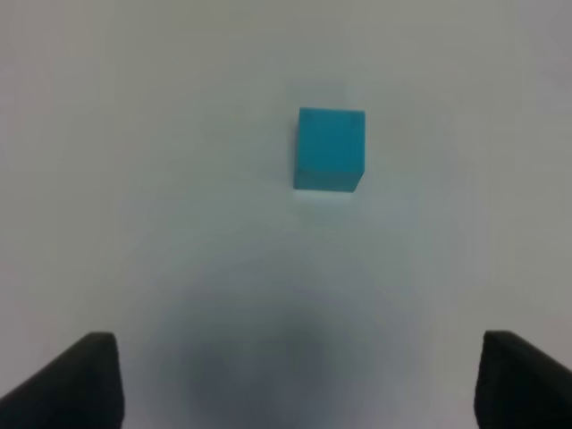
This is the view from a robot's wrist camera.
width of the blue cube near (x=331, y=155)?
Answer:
Best guess: 39 mm.
